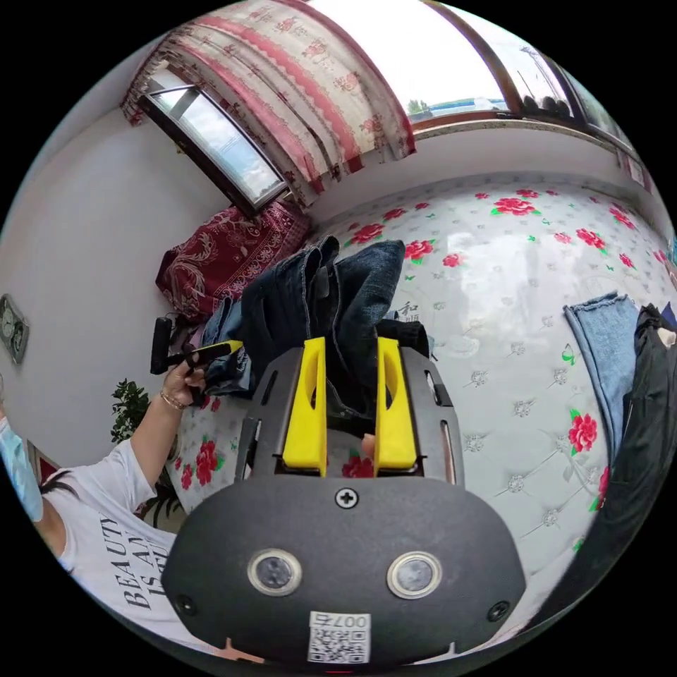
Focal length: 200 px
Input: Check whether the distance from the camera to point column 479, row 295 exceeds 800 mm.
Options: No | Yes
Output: No
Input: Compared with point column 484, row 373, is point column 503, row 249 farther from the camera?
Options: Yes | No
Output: Yes
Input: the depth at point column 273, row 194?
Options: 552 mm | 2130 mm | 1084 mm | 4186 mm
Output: 1084 mm
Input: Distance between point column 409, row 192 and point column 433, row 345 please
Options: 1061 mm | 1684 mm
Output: 1061 mm
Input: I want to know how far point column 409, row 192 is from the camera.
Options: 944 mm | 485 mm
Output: 944 mm
